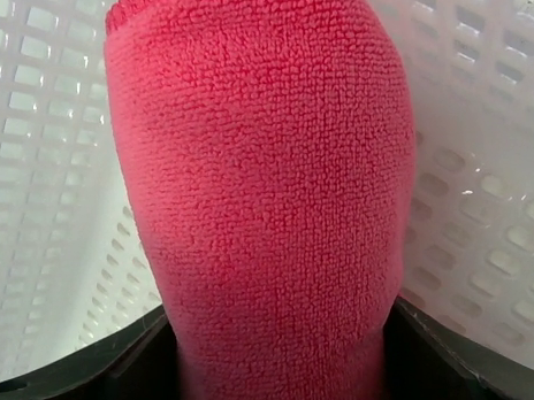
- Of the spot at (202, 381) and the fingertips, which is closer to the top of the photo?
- the fingertips
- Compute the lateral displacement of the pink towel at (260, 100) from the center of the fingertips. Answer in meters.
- left by 0.004 m
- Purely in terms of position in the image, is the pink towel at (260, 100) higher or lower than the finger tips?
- higher
